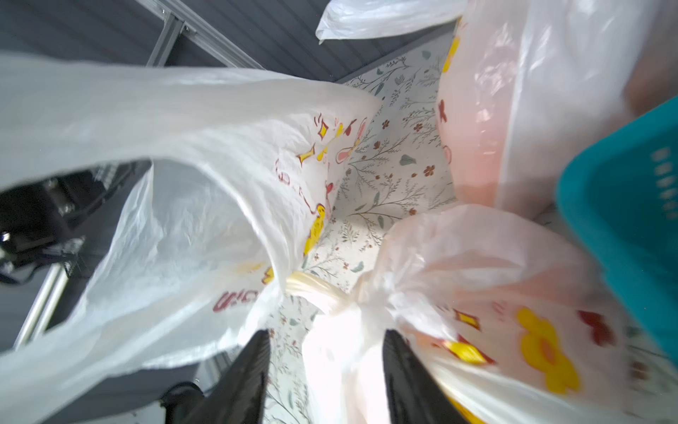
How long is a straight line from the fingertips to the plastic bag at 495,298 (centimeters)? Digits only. 10.9
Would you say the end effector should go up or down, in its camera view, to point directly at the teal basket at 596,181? up
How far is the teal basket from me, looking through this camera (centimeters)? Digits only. 13.9
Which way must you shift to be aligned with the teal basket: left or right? right
